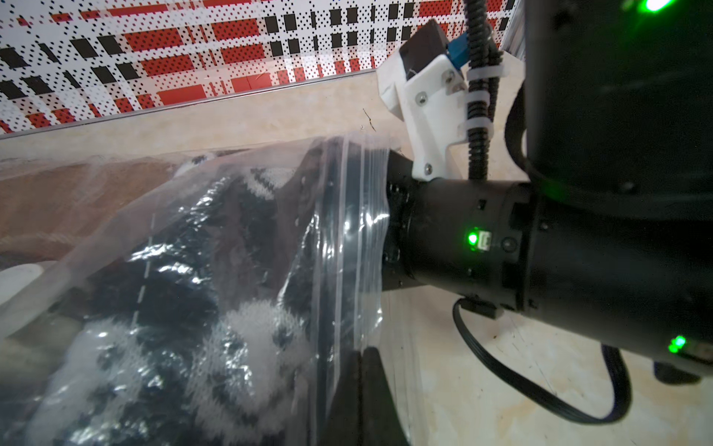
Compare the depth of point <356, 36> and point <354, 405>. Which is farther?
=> point <356, 36>
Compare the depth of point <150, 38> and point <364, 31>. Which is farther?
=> point <364, 31>
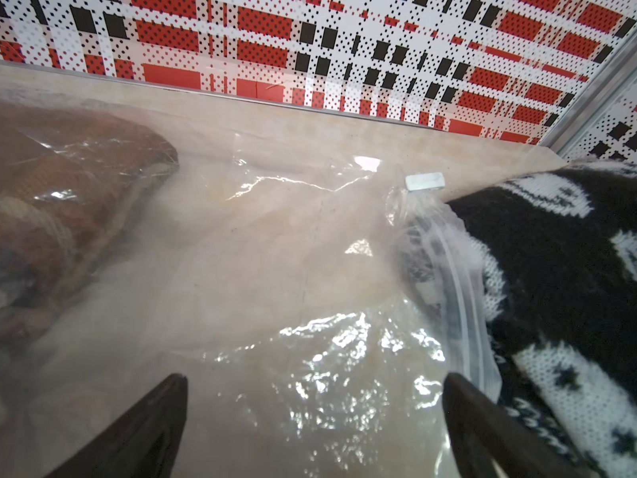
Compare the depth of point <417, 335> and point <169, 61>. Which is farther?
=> point <169, 61>
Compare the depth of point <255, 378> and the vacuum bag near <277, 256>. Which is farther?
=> vacuum bag near <277, 256>
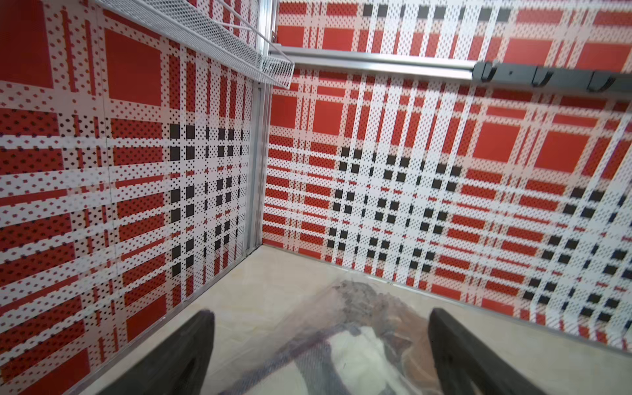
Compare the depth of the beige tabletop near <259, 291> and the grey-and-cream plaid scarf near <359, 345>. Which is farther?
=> beige tabletop
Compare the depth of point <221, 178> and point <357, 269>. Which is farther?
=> point <357, 269>
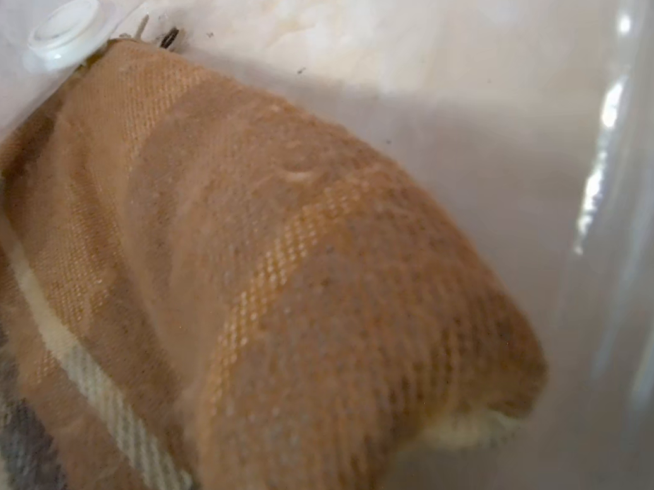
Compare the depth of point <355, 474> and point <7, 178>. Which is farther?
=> point <7, 178>
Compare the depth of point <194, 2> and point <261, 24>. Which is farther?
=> point <194, 2>
